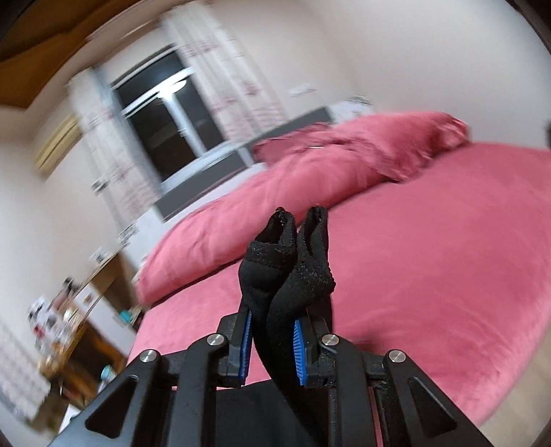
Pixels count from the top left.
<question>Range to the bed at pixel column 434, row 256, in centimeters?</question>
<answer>Around 37.1cm.</answer>
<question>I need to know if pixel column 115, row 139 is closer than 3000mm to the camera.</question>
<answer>Yes.</answer>
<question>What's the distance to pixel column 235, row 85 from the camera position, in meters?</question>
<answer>Around 1.738m.</answer>
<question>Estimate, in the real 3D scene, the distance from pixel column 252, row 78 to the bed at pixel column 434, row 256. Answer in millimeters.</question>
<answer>Around 2082mm.</answer>
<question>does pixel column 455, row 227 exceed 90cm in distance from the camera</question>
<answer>No.</answer>
